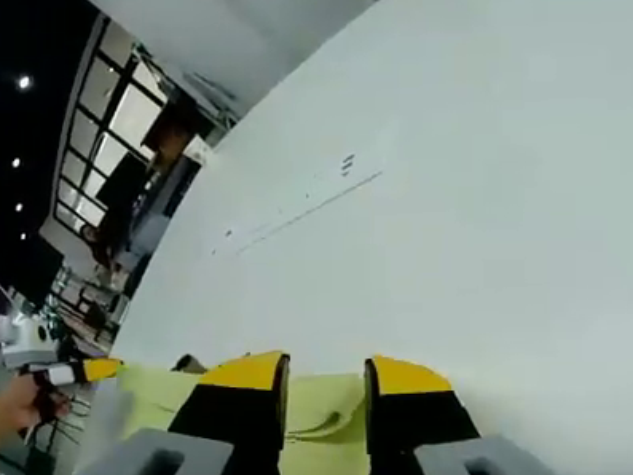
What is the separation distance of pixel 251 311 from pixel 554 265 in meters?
0.266

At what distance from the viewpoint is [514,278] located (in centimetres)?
15.4

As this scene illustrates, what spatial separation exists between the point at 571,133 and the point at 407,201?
13.3 centimetres

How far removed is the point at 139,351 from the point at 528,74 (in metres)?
0.672

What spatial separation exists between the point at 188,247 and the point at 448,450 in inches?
24.44

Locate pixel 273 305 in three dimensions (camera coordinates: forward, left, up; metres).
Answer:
(0.302, 0.039, -0.062)

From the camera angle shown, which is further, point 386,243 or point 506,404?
point 386,243

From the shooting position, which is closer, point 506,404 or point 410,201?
point 506,404

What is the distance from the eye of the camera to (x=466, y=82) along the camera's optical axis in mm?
266

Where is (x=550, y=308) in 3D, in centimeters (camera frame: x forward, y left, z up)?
(13.1, -11.1, -3.7)

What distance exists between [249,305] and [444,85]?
0.964 feet

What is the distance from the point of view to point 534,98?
0.639ft

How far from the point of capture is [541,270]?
14.4 centimetres

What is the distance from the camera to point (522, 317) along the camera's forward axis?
0.462ft

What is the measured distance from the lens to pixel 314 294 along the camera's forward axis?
0.878 feet

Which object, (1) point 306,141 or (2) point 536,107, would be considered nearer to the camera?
(2) point 536,107

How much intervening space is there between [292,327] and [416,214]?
0.131 m

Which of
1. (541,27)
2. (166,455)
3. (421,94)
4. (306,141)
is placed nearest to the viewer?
(166,455)

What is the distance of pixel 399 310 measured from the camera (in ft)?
0.660

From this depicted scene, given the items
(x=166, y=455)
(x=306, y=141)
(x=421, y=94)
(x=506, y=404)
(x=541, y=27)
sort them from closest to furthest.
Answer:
1. (x=166, y=455)
2. (x=506, y=404)
3. (x=541, y=27)
4. (x=421, y=94)
5. (x=306, y=141)

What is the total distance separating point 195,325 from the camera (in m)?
0.403

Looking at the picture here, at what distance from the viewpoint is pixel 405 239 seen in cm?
22.9

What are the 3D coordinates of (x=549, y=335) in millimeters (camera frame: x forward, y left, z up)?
(125, -107, -49)
